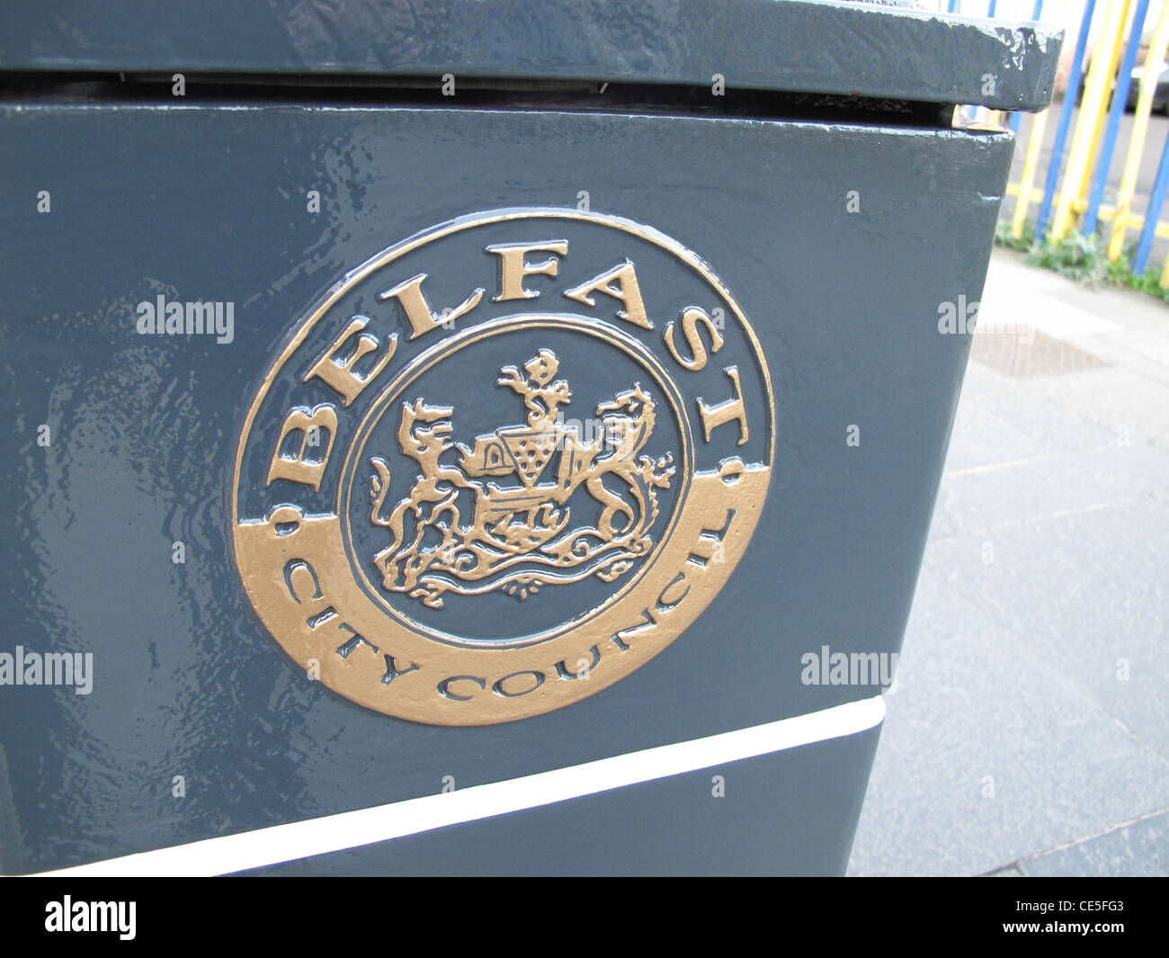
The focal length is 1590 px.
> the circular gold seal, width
Approximately 21.5 cm.
